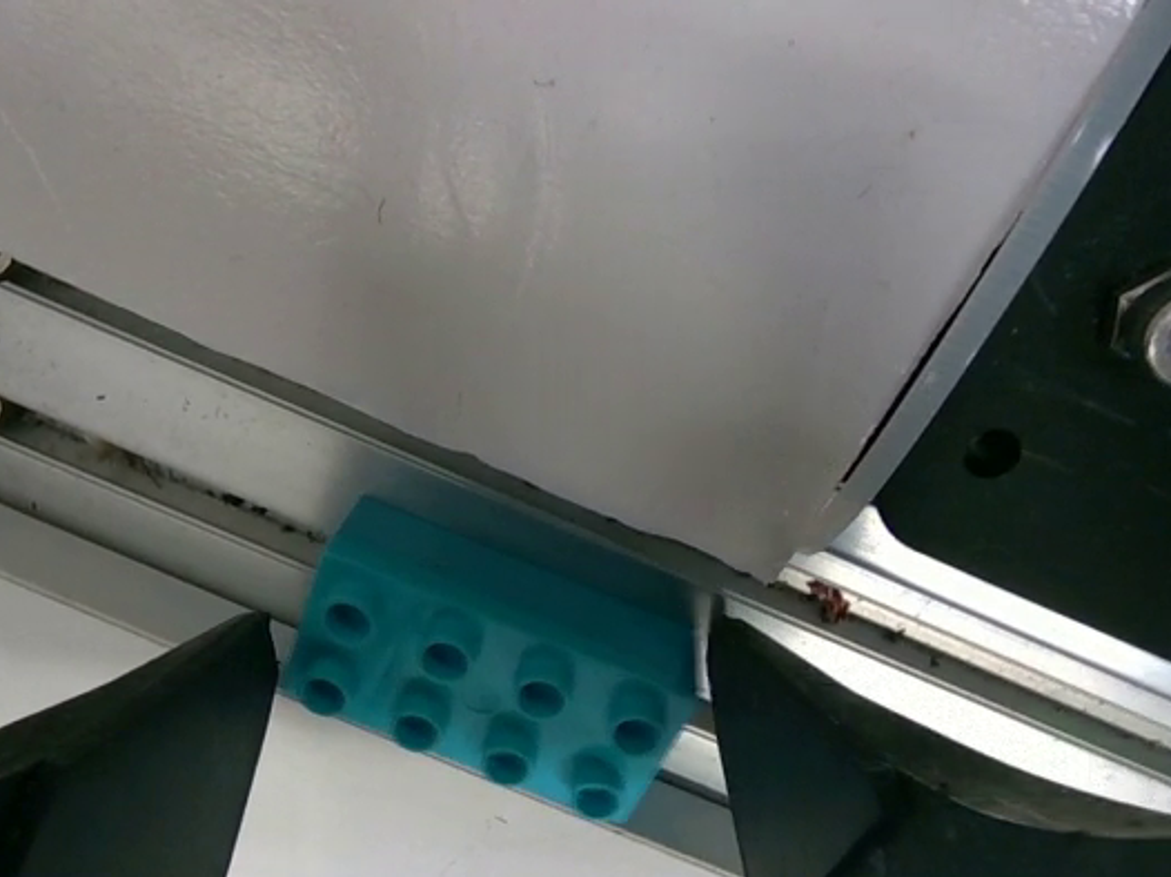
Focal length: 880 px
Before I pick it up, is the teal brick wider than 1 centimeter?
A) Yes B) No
A)
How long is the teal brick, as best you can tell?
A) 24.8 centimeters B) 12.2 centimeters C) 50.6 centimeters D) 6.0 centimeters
D)
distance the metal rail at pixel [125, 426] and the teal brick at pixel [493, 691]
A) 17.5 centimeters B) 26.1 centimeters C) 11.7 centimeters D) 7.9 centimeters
D)
